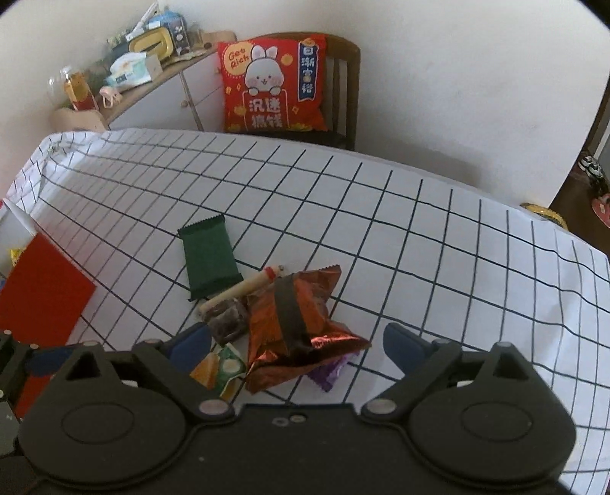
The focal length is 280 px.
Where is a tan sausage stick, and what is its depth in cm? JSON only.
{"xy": [244, 289], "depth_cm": 23.9}
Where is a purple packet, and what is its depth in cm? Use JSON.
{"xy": [325, 375], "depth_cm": 19.7}
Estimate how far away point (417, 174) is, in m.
0.307
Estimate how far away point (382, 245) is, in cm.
26.0
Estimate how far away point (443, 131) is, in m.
0.803
